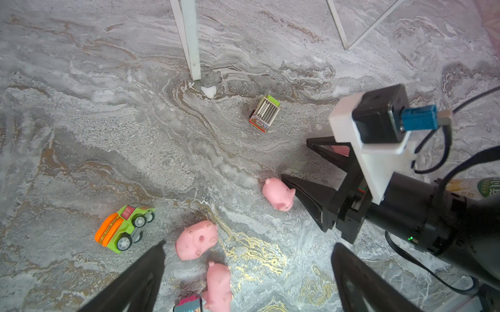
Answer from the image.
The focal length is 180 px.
Q: Which is closer to the gripper's fingertips, the loose pig at (x=196, y=240) or the orange-green truck?
Options: the orange-green truck | the loose pig
A: the loose pig
Q: How far apart sideways are the gripper tips and the leaning pig at (x=279, y=193), and in what direction?
Options: 3.9 cm left | 3.9 cm right
A: 3.9 cm right
Q: Along the gripper's forward direction, how far do the fingertips have left to the leaning pig at (x=279, y=193)?
Options: 5.3 cm | 11.4 cm | 16.6 cm | 7.8 cm
A: 11.4 cm
